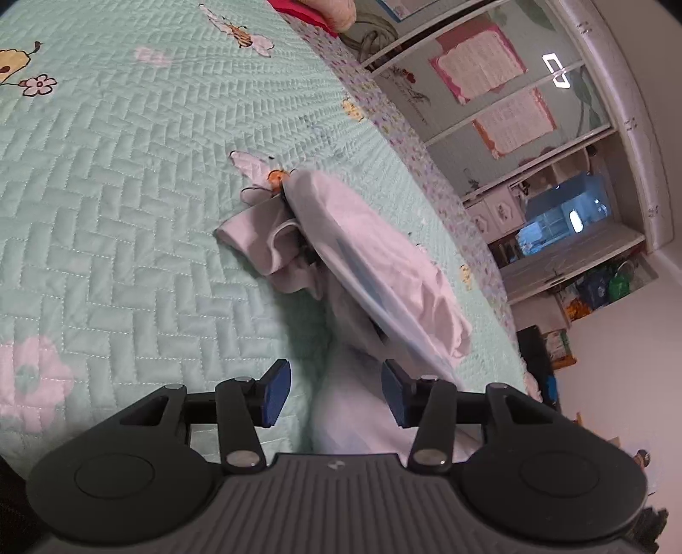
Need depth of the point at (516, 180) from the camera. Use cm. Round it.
218 centimetres

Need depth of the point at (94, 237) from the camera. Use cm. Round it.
16 centimetres

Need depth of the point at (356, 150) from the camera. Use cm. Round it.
59 centimetres

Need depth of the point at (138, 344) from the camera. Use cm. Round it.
16 centimetres

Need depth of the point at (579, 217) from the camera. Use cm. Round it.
337 centimetres

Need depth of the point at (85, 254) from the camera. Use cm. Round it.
15 centimetres

